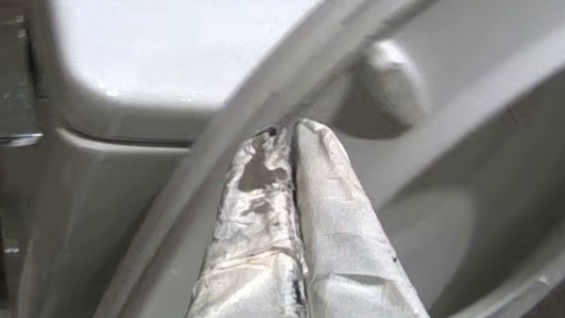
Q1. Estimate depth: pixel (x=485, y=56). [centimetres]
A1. 23.2

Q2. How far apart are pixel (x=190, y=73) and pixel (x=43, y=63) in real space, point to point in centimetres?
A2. 6.5

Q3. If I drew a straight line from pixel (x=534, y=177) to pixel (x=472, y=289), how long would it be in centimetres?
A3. 11.3

